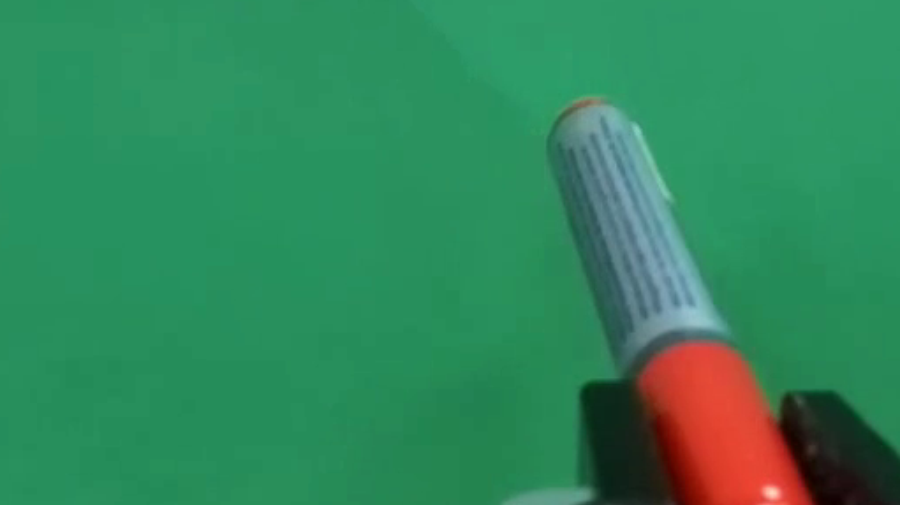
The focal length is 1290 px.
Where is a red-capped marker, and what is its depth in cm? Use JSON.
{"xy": [742, 497], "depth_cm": 14.6}
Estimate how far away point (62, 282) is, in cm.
36.4
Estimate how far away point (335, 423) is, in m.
0.332
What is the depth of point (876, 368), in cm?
31.4
